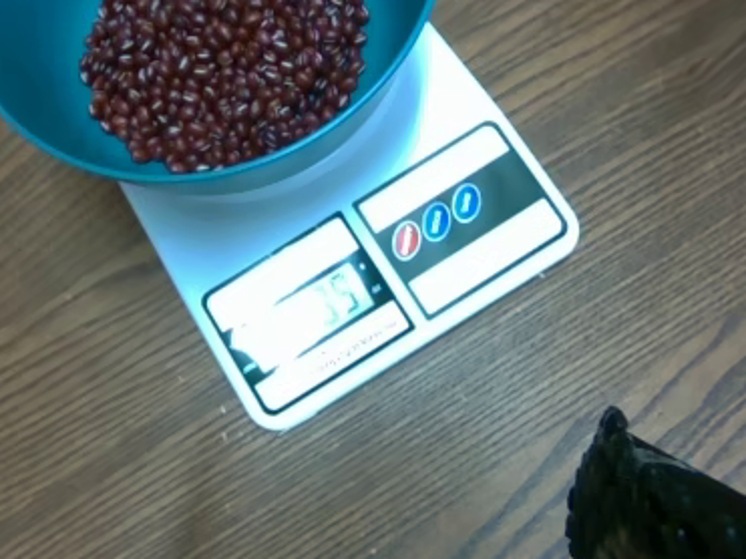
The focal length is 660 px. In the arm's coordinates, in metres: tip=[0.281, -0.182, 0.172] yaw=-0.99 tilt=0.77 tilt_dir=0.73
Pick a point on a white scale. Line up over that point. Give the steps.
White scale: pixel (477, 238)
Spot straight below the gripper: (338, 445)
Gap right in the picture ≈ 0.059 m
Gap up in the picture ≈ 0.080 m
Picture right, in the arm's axes = (cos(yaw), sin(yaw)) = (cos(-0.99), sin(-0.99)) = (0.549, -0.836)
Picture up, in the arm's axes = (-sin(yaw), cos(yaw)) = (0.836, 0.549)
Move = gap right × picture right + gap up × picture up = 0.059 × (0.549, -0.836) + 0.080 × (0.836, 0.549) = (0.099, -0.005) m
New position = tip + move = (0.281, -0.182) + (0.099, -0.005) = (0.380, -0.187) m
Distance to move = √(0.099² + (-0.005)²) = 0.099 m
Lined up already (within 0.02 m)? 0.099 ≥ 0.02, so no
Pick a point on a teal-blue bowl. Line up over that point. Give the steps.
Teal-blue bowl: pixel (15, 57)
Spot straight below the gripper: (338, 445)
Gap right in the picture ≈ -0.112 m
Gap up in the picture ≈ 0.136 m
Picture right, in the arm's axes = (cos(yaw), sin(yaw)) = (cos(-0.99), sin(-0.99)) = (0.549, -0.836)
Picture up, in the arm's axes = (-sin(yaw), cos(yaw)) = (0.836, 0.549)
Move = gap right × picture right + gap up × picture up = -0.112 × (0.549, -0.836) + 0.136 × (0.836, 0.549) = (0.052, 0.168) m
New position = tip + move = (0.281, -0.182) + (0.052, 0.168) = (0.333, -0.014) m
Distance to move = √(0.052² + 0.168²) = 0.176 m
Lined up already (within 0.02 m)? 0.176 ≥ 0.02, so no
